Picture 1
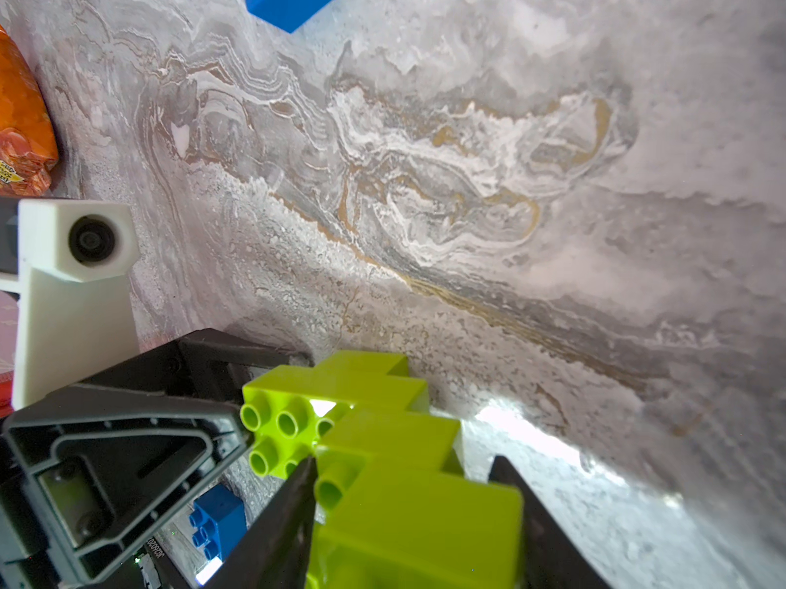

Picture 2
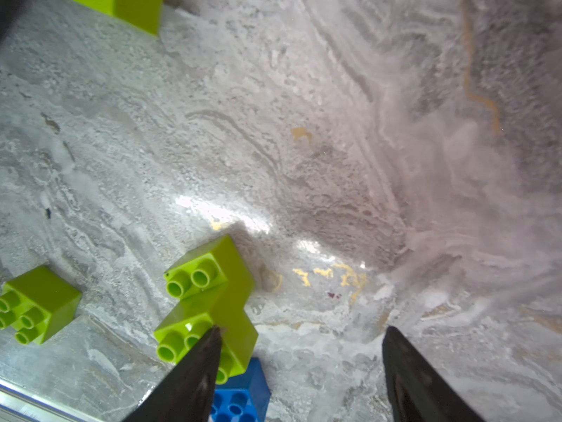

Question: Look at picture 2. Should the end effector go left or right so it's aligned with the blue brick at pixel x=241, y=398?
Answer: Left

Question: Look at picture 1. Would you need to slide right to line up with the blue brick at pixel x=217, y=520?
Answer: No

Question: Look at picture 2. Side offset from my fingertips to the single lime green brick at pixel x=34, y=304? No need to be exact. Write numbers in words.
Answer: Six inches left

